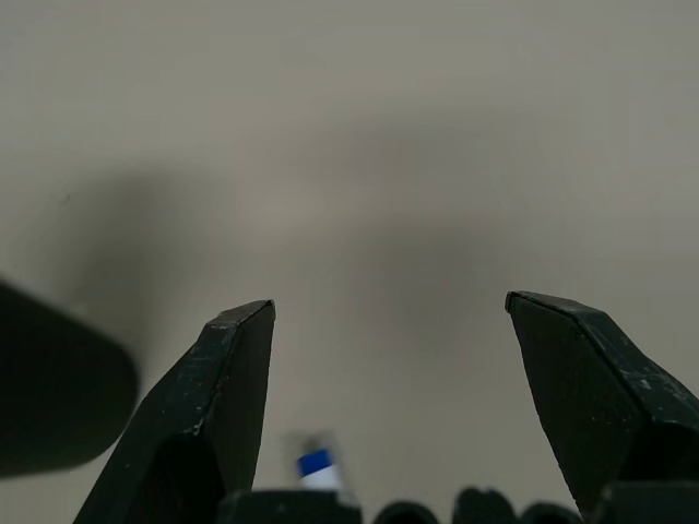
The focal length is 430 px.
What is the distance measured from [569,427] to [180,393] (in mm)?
66

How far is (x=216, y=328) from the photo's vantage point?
0.075 m

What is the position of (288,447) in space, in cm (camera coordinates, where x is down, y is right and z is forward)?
(7.3, -2.4, 17.2)

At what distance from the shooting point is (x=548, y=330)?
0.279 feet

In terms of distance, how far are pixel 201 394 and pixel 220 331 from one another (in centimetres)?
1.4

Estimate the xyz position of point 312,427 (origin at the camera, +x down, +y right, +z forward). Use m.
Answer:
(0.065, -0.015, 0.172)

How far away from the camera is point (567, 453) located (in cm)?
7.8

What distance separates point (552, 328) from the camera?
8.3 cm

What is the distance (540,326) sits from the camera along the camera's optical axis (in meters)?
0.089

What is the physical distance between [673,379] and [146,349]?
19.7cm

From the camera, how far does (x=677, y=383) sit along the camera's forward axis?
63 millimetres

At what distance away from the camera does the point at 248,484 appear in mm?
75

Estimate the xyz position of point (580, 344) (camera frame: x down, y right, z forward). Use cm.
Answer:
(1.4, 3.9, 7.3)

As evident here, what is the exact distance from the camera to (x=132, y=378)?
7.61 inches

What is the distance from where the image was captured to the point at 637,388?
62 millimetres
